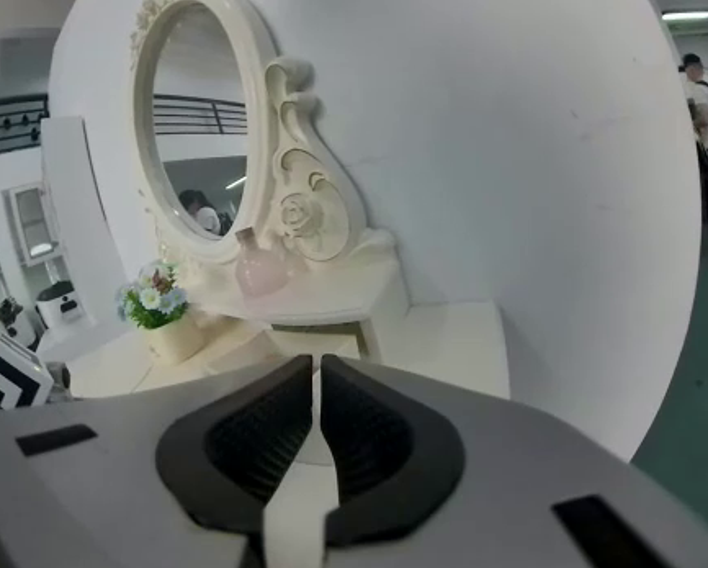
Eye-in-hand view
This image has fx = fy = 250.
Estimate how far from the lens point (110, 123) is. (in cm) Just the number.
56.8

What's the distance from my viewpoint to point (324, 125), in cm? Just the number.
31.9

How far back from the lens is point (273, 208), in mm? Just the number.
377

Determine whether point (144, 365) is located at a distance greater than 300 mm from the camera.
yes

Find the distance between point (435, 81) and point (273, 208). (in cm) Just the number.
30.3

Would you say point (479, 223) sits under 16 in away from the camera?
yes

